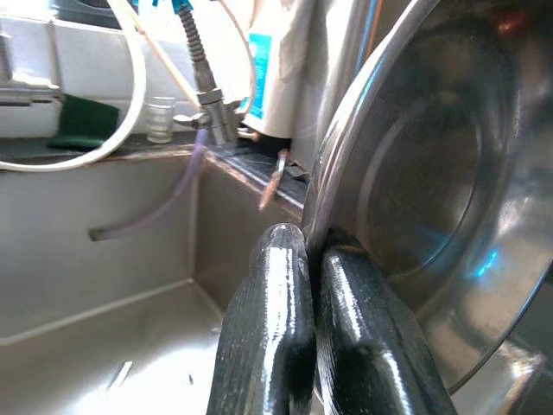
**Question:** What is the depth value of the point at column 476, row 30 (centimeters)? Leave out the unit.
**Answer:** 11.4

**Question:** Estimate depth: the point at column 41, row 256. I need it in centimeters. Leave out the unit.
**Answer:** 40.2

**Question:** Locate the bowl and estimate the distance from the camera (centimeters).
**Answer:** column 432, row 173, 13.6 cm

